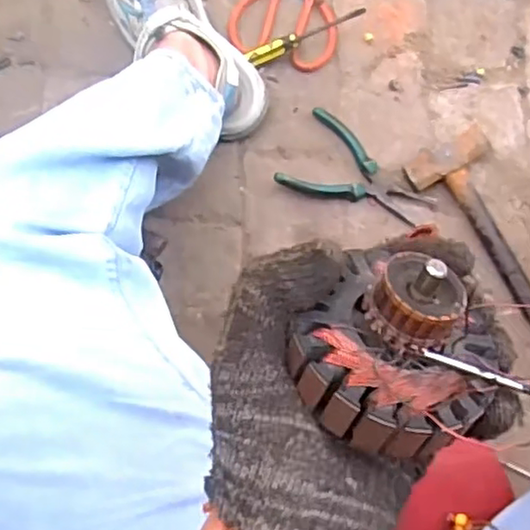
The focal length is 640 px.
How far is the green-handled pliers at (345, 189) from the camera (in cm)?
76.8
